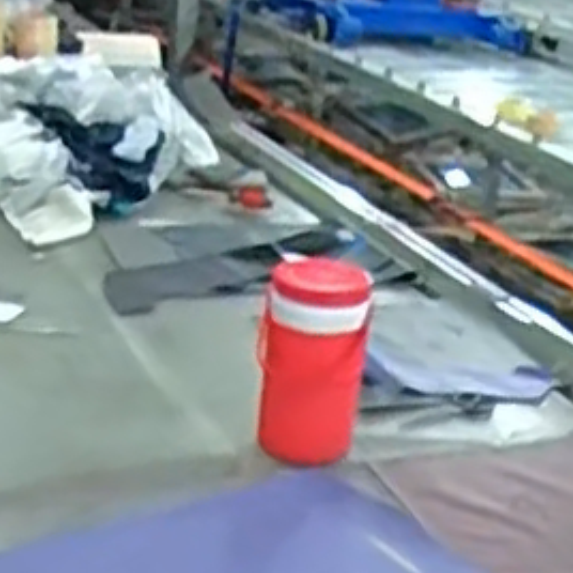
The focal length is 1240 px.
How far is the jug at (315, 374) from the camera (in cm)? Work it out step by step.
Edges: (324, 257), (296, 465)
Physical size ≈ 29.1 cm
Apparent size = √((324 − 296)² + (465 − 257)²) = 210 px
Depth = focal length × physical size / apparent size = 1240 × 29.1 / 210 = 171.8 cm
